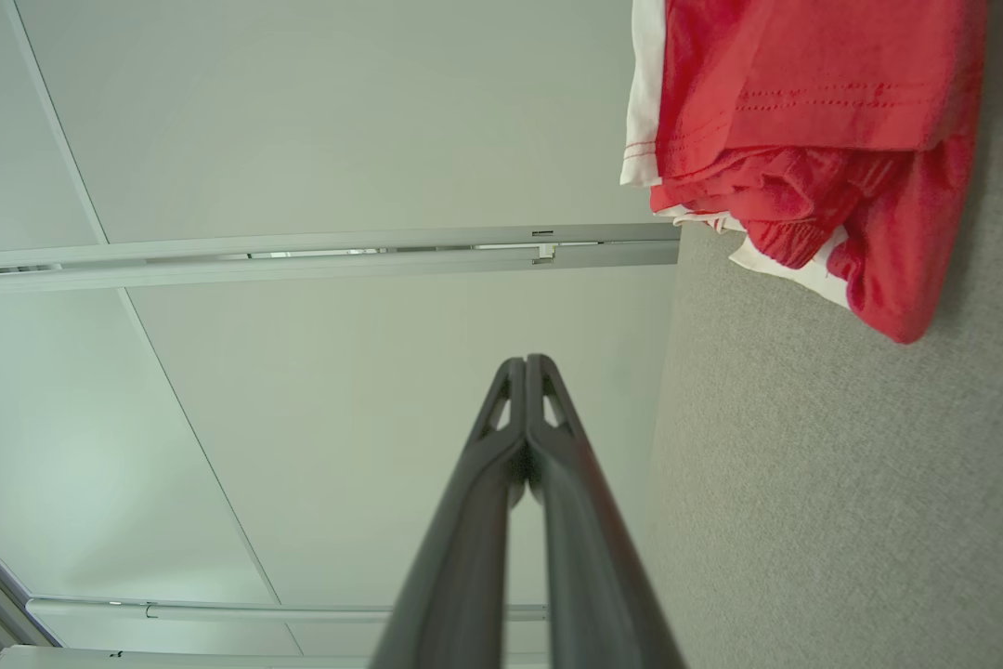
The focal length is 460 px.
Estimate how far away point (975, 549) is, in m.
0.132
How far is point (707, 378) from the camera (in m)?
0.310
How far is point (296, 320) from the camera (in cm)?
51.5
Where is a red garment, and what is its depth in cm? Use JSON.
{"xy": [814, 133], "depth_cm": 12.8}
